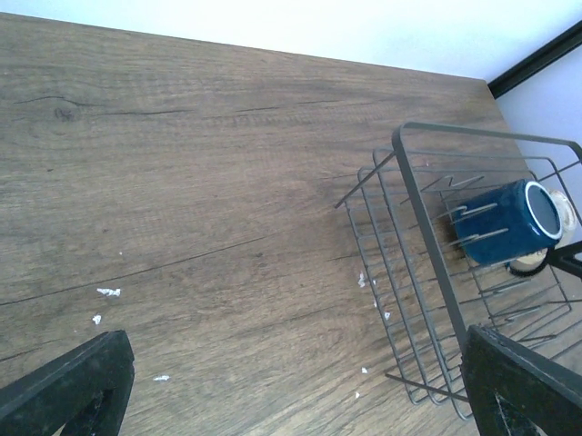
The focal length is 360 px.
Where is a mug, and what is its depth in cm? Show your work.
Location: (512, 222)
Endpoints: (496, 189), (519, 256)
Apparent size = √((519 − 496)² + (256 − 189)²) = 71 px
Physical size ≈ 8.1 cm
Depth = focal length × physical size ÷ apparent size = 360 × 8.1 ÷ 71 = 41.1 cm
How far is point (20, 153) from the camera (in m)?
0.251
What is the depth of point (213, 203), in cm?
31.4
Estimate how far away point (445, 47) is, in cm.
54.6
